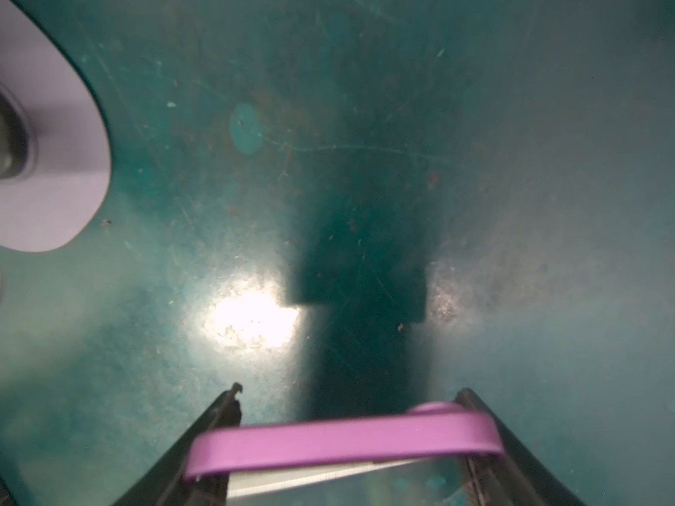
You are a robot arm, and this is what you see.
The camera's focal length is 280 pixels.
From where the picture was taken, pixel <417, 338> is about one hundred twenty millimetres away.
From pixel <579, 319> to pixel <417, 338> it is sixty-four millimetres.
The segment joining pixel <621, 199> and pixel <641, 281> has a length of thirty-four millimetres.
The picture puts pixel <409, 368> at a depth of one hundred twenty-six millimetres.
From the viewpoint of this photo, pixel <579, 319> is one hundred eleven millimetres away.
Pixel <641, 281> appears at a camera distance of one hundred three millimetres.
